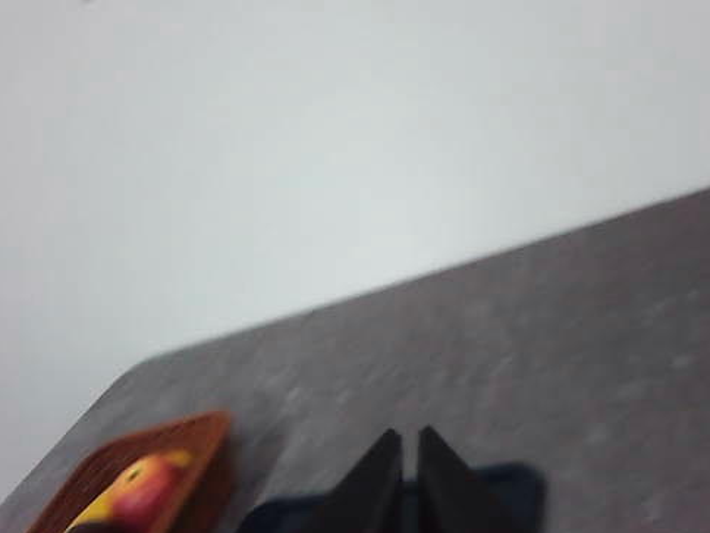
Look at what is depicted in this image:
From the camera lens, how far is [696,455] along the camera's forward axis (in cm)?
40.2

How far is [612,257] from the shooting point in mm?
654

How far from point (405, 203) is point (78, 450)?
54.3 cm

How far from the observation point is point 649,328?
20.96 inches

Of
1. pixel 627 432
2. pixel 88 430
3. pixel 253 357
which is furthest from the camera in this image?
pixel 88 430

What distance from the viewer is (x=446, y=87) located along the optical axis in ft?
2.40

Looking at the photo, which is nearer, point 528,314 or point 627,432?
point 627,432

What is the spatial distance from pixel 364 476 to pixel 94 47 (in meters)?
0.88

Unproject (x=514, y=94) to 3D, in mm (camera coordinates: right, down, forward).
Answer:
(172, -185, 710)

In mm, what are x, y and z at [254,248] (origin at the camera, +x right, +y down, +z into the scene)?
(-137, -24, 922)

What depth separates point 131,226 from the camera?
97.2cm

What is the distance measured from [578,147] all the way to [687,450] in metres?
0.39

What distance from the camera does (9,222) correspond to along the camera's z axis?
3.400ft

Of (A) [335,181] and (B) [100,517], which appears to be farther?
(A) [335,181]

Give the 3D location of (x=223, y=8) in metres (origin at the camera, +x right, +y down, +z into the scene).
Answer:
(-0.149, -0.295, 0.786)

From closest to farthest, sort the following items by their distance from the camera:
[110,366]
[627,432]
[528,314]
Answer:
1. [627,432]
2. [528,314]
3. [110,366]

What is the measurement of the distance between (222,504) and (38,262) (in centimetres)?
61.4

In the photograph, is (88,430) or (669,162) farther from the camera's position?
(88,430)

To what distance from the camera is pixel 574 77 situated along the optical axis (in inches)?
26.77

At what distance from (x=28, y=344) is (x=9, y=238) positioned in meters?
0.20

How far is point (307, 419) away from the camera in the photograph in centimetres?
68.2

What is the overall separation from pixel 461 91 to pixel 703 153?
262 mm

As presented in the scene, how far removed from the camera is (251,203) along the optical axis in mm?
889
